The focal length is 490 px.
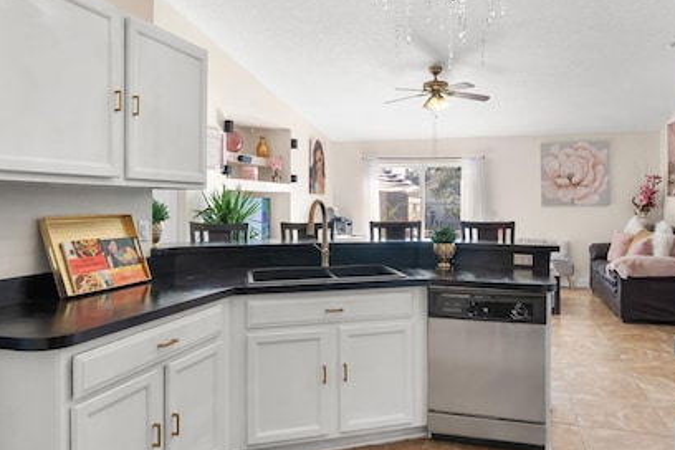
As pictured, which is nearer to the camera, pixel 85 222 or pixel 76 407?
pixel 76 407

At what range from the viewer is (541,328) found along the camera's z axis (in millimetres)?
2356

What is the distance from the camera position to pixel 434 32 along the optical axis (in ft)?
14.0

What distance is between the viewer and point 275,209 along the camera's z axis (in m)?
6.52

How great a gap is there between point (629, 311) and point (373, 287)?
3744 mm

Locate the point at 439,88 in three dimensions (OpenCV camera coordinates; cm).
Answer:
(95, -127, 442)

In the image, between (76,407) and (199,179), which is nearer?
(76,407)

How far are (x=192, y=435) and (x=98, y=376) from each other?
64 centimetres

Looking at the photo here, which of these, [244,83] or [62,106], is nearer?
[62,106]

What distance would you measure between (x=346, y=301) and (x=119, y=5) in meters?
1.76

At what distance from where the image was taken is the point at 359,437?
2.56 meters

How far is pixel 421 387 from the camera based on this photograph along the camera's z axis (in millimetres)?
2569

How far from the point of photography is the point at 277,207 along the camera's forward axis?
6.52m

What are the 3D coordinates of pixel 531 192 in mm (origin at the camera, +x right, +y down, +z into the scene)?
(2924, -489, 7089)

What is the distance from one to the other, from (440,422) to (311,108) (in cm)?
480

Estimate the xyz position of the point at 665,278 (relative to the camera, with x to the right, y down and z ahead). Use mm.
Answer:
(3348, 546, 4737)

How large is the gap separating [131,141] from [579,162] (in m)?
6.47

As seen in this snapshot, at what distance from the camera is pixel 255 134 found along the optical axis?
6.31 meters

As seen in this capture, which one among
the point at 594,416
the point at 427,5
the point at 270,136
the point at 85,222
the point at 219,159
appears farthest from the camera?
the point at 270,136

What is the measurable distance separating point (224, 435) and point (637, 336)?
3.88 m

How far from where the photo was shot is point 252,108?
5536 millimetres

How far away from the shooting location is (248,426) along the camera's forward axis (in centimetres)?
241

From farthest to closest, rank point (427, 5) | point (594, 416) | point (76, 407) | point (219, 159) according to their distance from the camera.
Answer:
point (219, 159) > point (427, 5) > point (594, 416) > point (76, 407)
